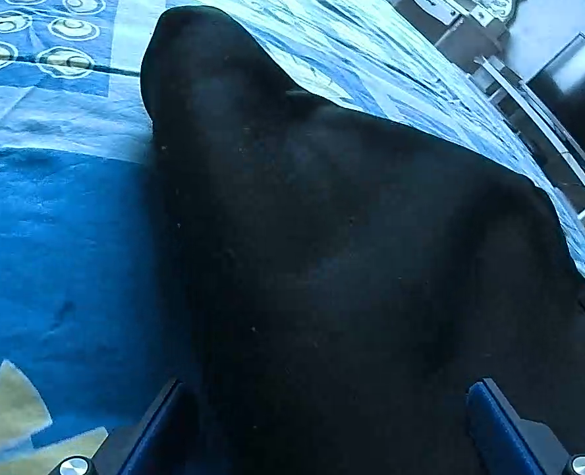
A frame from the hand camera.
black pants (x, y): (329,197)
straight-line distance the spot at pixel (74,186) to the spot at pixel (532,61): 2686 mm.
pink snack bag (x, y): Not in frame.
